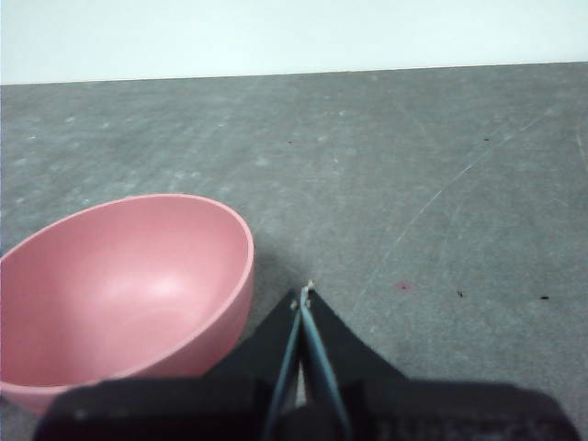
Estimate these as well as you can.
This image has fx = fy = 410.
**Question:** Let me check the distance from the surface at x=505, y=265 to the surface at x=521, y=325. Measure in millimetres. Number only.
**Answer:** 56

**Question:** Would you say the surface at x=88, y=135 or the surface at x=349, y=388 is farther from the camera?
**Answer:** surface at x=88, y=135

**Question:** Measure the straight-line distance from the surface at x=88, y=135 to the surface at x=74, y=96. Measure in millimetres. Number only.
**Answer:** 211

